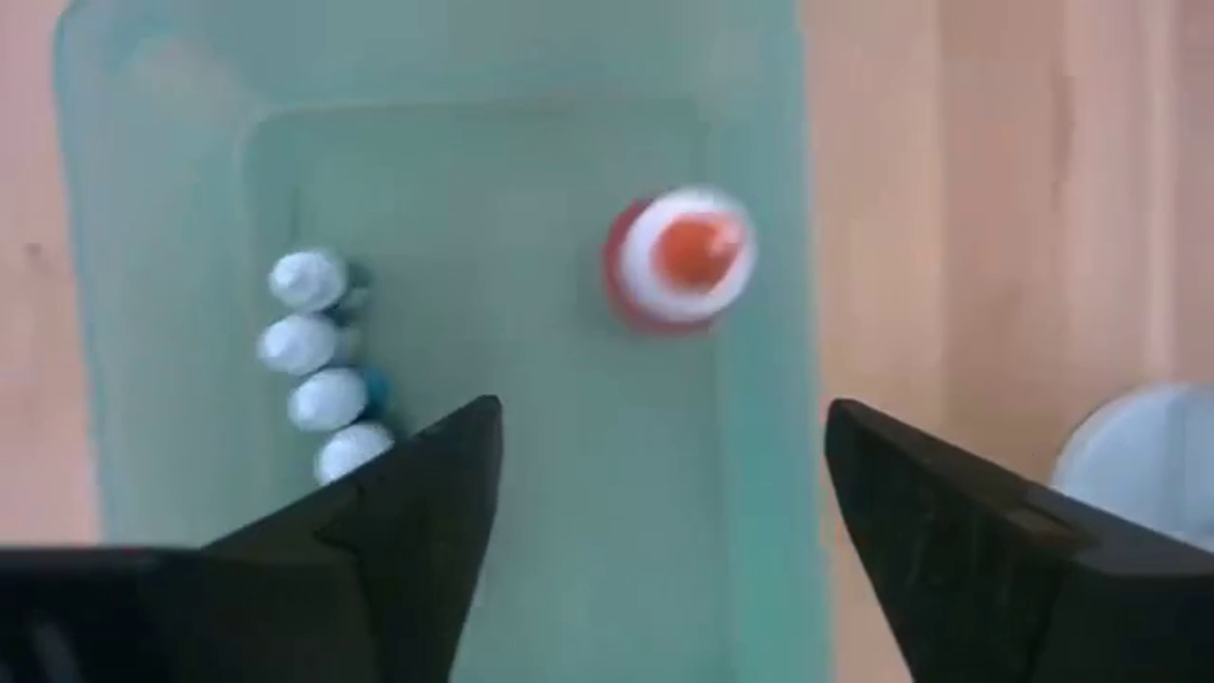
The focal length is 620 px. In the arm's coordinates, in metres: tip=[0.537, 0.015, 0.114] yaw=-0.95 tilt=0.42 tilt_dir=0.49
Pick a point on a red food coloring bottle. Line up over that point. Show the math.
Red food coloring bottle: pixel (680, 260)
Where the gripper would land: (614, 411)
Error right in the image ≈ 0.006 m
Error up in the image ≈ 0.036 m
Image right, in the arm's axes = (cos(yaw), sin(yaw)) = (cos(-0.95), sin(-0.95)) = (0.582, -0.813)
Image up, in the arm's axes = (-sin(yaw), cos(yaw)) = (0.813, 0.582)
Move = error right * image right + error up * image up = 0.006 * (0.582, -0.813) + 0.036 * (0.813, 0.582) = (0.033, 0.016) m
Goal = tip + move = (0.537, 0.015) + (0.033, 0.016) = (0.570, 0.031) m
Length of the move = sqrt(0.033^2 + 0.016^2) = 0.037 m
Lined up to begin with (within 0.02 m)? 0.037 >= 0.02, so no
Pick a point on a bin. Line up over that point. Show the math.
Bin: pixel (112, 283)
Where the gripper would land: (614, 411)
Error right in the image ≈ -0.174 m
Error up in the image ≈ 0.043 m
Image right, in the arm's axes = (cos(yaw), sin(yaw)) = (cos(-0.95), sin(-0.95)) = (0.582, -0.813)
Image up, in the arm's axes = (-sin(yaw), cos(yaw)) = (0.813, 0.582)
Move = error right * image right + error up * image up = -0.174 * (0.582, -0.813) + 0.043 * (0.813, 0.582) = (-0.066, 0.166) m
Goal = tip + move = (0.537, 0.015) + (-0.066, 0.166) = (0.471, 0.181) m
Length of the move = sqrt((-0.066)^2 + 0.166^2) = 0.179 m
Lined up to begin with (within 0.02 m)? 0.179 >= 0.02, so no
